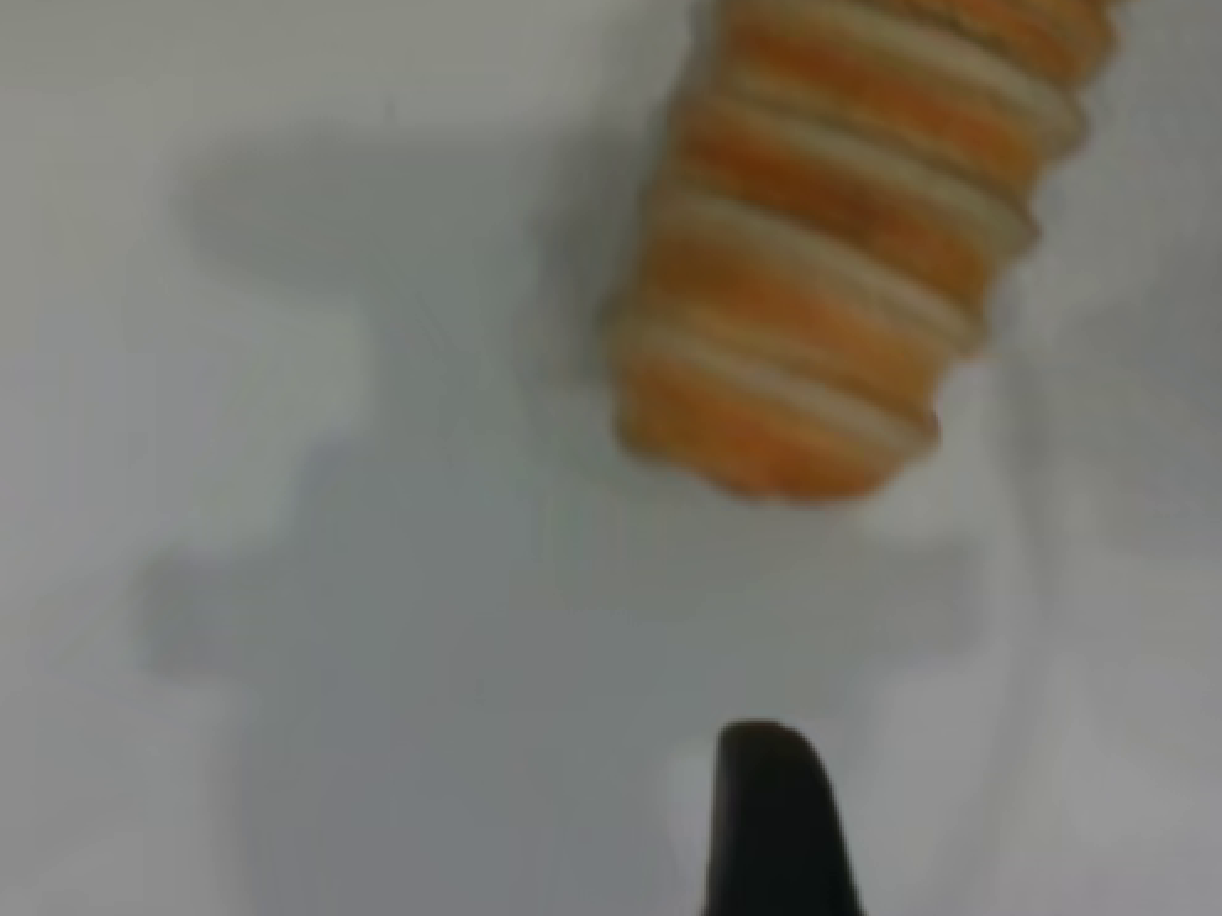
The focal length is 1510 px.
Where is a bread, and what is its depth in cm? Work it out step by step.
Pixel: (880, 203)
Edge pixels: (682, 73), (1033, 218)
Size in pixels = √((1033 − 682)² + (218 − 73)²) = 380 px
Physical size ≈ 6.4 cm
Distance from the camera = focal length × physical size ÷ size in pixels = 1510 × 6.4 ÷ 380 = 25.4 cm
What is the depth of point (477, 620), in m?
0.293
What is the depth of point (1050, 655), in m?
0.295
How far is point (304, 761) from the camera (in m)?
0.295
